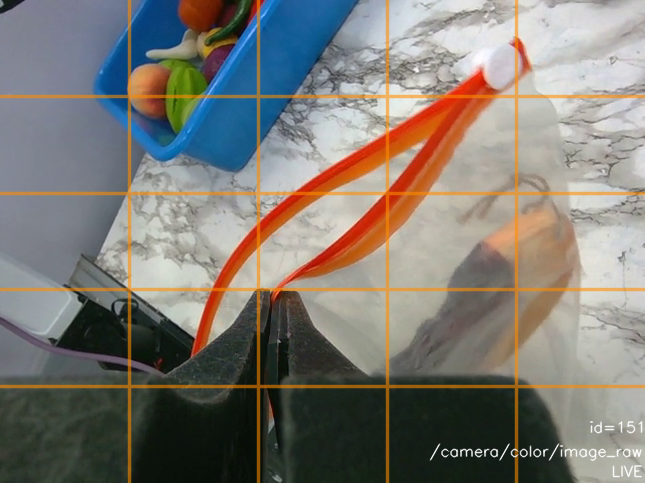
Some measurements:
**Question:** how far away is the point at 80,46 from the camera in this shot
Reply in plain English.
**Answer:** About 66.2 cm.

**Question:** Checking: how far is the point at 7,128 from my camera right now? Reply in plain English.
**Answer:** Estimated at 62.3 cm.

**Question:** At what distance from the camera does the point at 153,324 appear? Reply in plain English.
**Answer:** The depth is 60.1 cm.

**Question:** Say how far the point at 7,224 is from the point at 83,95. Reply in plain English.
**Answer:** Roughly 24.1 cm.

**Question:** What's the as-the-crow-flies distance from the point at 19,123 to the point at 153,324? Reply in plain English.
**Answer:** Roughly 37.3 cm.

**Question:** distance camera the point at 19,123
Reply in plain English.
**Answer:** I'd say 63.3 cm.

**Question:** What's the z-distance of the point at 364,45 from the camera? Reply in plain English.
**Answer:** Close to 55.3 cm.

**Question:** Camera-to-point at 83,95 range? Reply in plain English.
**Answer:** I'd estimate 68.6 cm.

